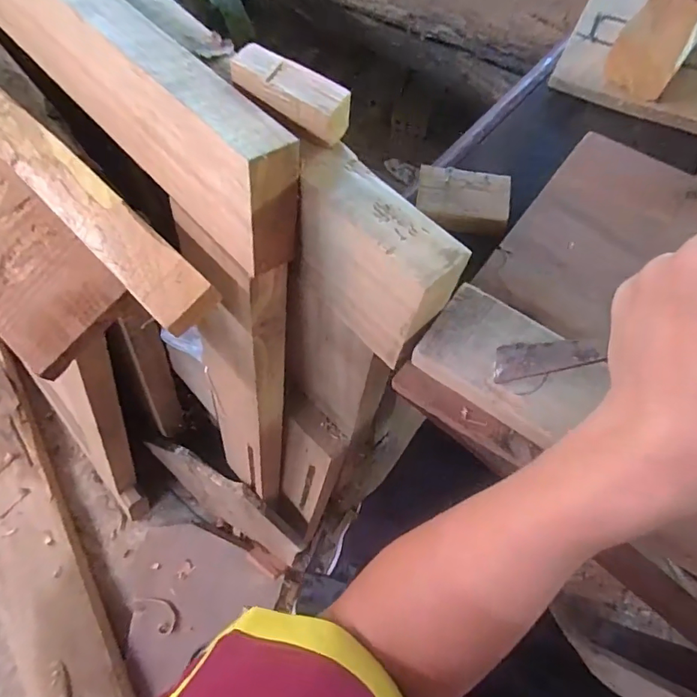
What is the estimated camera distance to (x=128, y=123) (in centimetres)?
33.2

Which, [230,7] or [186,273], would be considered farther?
[230,7]

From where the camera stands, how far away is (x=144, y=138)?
324mm

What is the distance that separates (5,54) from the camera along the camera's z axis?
460mm

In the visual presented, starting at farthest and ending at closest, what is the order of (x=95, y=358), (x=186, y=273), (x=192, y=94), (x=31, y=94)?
(x=95, y=358) → (x=31, y=94) → (x=186, y=273) → (x=192, y=94)

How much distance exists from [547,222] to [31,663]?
111.6 centimetres

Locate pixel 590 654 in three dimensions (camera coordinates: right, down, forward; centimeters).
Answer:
(44.8, 56.5, 87.6)

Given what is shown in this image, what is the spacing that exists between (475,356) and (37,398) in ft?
3.712

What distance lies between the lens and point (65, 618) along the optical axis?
875 millimetres

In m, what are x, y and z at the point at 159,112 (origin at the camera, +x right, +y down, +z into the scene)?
(-0.113, -0.141, 0.283)

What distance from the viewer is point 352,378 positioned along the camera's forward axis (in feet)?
1.379

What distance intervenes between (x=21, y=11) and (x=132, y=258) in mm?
236

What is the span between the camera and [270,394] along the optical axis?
46.8 centimetres

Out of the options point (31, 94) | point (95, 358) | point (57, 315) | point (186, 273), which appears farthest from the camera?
point (95, 358)

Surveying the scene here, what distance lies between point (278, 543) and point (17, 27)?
0.877m

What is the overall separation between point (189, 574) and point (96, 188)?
2.619ft

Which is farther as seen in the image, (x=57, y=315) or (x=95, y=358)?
(x=95, y=358)

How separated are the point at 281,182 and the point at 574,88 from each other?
31.0 cm

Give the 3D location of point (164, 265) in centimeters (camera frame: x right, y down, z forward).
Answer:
(-12.4, -5.6, 32.0)

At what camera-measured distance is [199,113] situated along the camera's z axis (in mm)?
253

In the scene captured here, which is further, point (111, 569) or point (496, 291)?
point (111, 569)

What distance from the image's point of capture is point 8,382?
1.051 meters

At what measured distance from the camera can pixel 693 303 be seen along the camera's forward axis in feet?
0.532
